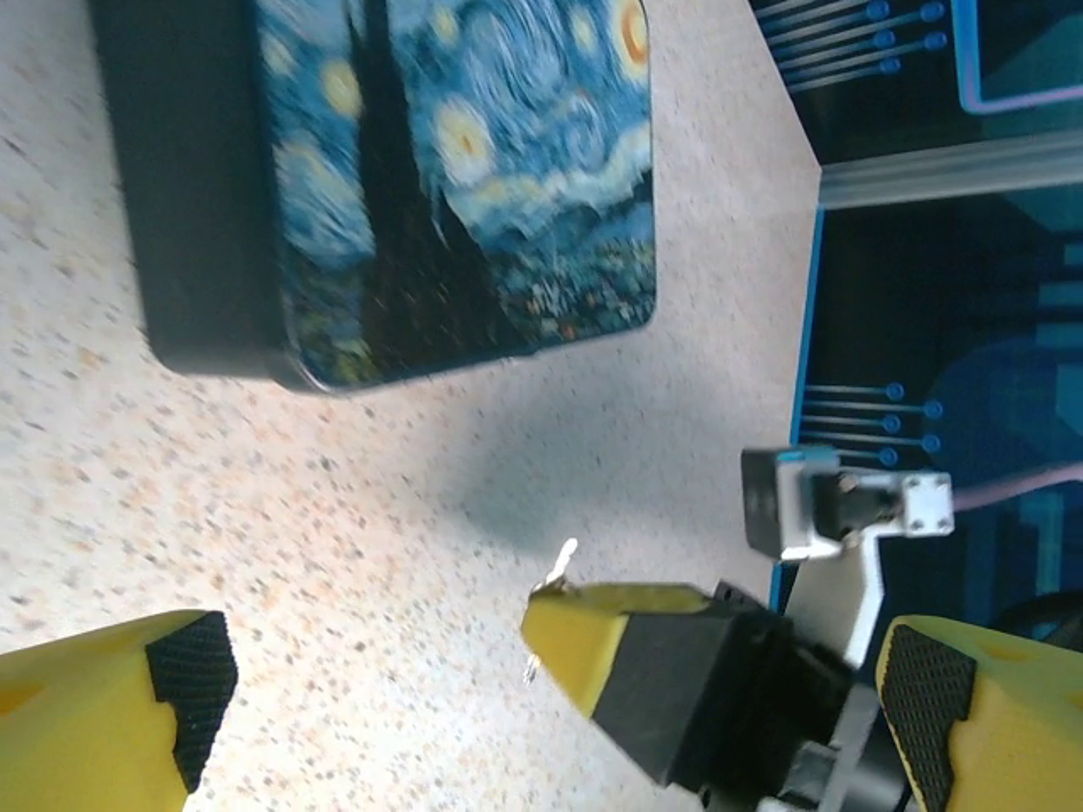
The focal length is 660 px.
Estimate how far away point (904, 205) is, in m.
0.77
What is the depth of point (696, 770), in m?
0.21
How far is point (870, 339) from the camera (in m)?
0.76
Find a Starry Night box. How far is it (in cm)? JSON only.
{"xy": [381, 190], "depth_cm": 15.6}
